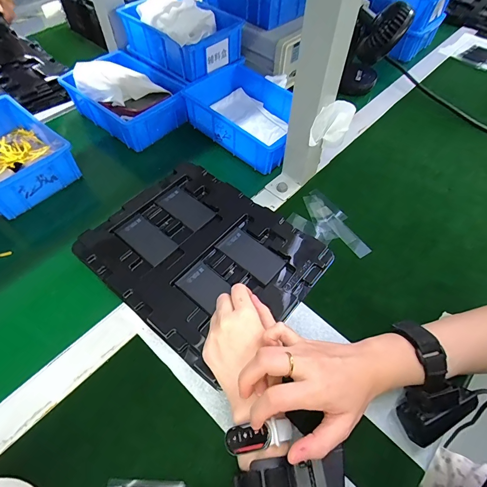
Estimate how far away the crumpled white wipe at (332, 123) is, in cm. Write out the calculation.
Endpoints: (342, 100), (323, 144)
Real size ≈ 6.4 cm
Size in pixels = √((342 - 323)² + (144 - 100)²) = 48 px
Focal length ≈ 320 px
Depth = focal length × real size / size in pixels = 320 × 6.4 / 48 = 42.7 cm
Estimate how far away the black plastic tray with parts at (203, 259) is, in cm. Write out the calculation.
Endpoints: (149, 186), (286, 319)
Real size ≈ 25.3 cm
Size in pixels = √((286 - 149)² + (319 - 186)²) = 191 px
Depth = focal length × real size / size in pixels = 320 × 25.3 / 191 = 42.4 cm
